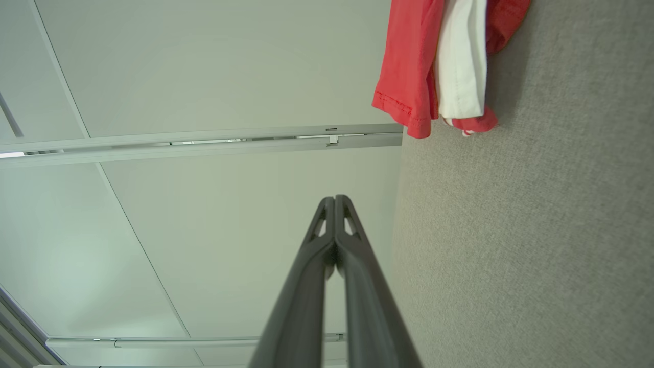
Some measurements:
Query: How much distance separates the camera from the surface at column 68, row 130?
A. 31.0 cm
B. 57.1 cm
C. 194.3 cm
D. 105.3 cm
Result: B
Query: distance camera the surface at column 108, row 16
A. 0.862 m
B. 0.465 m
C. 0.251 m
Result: B
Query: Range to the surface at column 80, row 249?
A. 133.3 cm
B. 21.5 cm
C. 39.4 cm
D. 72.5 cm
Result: D
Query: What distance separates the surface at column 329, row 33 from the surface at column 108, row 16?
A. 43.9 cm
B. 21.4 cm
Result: A
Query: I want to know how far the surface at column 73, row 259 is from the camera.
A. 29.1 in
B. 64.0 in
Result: A
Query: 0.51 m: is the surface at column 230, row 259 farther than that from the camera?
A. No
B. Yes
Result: B
